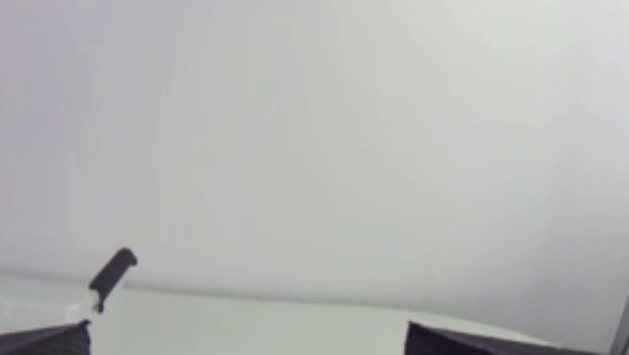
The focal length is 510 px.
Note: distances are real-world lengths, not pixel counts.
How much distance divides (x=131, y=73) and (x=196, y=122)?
0.131 metres

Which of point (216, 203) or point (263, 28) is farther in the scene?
point (216, 203)

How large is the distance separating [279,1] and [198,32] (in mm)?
132

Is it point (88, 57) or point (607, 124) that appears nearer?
point (88, 57)

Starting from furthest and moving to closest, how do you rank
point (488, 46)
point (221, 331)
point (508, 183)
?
point (508, 183) > point (488, 46) > point (221, 331)

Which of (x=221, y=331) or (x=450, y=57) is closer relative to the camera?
(x=221, y=331)

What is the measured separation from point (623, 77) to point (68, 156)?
98.3 centimetres

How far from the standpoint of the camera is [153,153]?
2.562 feet

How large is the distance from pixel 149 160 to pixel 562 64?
709mm

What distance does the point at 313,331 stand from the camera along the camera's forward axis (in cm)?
73.9

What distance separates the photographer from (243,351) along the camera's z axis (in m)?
0.665

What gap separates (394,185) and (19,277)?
57.0cm

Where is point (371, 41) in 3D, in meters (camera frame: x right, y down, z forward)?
(0.090, -0.208, 0.765)

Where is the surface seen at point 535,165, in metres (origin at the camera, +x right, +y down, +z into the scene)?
(0.383, -0.025, 0.826)

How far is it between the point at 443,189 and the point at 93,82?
1.941 ft

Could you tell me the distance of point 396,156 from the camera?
31.77 inches

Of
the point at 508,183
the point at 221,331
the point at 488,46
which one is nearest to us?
the point at 221,331

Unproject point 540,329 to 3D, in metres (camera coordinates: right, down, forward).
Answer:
(0.447, 0.286, 0.898)

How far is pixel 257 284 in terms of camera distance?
0.841 metres

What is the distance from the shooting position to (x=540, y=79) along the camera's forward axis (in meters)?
0.794

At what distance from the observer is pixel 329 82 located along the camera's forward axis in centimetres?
77.5

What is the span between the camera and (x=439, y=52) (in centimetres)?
77.5

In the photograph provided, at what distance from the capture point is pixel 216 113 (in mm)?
775
